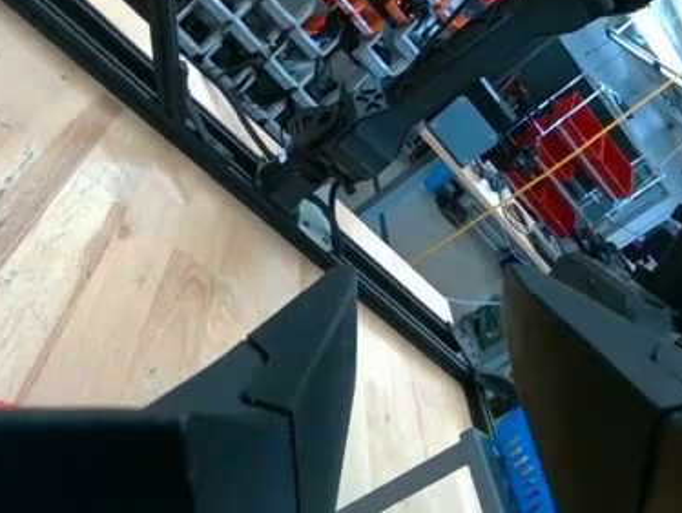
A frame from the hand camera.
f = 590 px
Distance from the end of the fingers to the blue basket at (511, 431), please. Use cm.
Around 31.7 cm, I'd say.

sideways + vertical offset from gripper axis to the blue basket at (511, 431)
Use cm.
The gripper should go 8.0 cm to the right and 22.7 cm down.

